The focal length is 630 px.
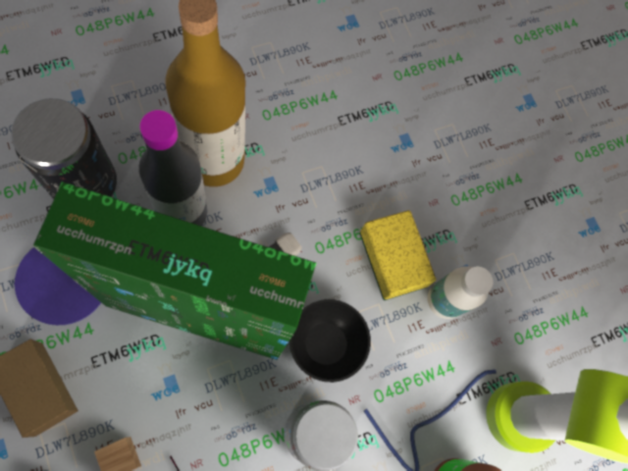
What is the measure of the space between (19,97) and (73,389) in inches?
14.24

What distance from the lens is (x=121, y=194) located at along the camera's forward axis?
0.755m

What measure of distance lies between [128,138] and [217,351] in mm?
284

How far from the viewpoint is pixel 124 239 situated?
47.3cm

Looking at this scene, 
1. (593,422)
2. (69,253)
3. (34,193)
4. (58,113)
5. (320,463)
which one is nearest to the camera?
(69,253)

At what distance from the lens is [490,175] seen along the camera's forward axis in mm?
817

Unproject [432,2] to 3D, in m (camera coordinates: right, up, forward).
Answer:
(0.165, 0.325, 0.881)

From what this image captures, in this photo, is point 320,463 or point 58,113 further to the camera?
point 58,113

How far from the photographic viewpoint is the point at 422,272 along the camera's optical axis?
728mm

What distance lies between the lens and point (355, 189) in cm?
79.0

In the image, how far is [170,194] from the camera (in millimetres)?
617

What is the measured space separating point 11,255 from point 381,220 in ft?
1.401

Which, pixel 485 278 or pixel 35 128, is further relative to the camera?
pixel 485 278

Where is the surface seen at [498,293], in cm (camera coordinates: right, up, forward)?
(22.6, -7.1, 77.3)

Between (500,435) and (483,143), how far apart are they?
14.40 inches

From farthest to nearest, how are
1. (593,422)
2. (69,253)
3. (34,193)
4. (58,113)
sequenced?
1. (34,193)
2. (58,113)
3. (593,422)
4. (69,253)

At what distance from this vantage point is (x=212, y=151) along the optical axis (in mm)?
669

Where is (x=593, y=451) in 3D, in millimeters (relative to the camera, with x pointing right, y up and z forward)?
(246, -190, 555)

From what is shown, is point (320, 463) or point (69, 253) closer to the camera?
point (69, 253)

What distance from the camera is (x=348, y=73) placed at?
83.6 cm

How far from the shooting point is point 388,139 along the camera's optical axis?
32.07 inches

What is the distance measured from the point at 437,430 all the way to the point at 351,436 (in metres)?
0.167

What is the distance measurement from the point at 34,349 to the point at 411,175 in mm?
481
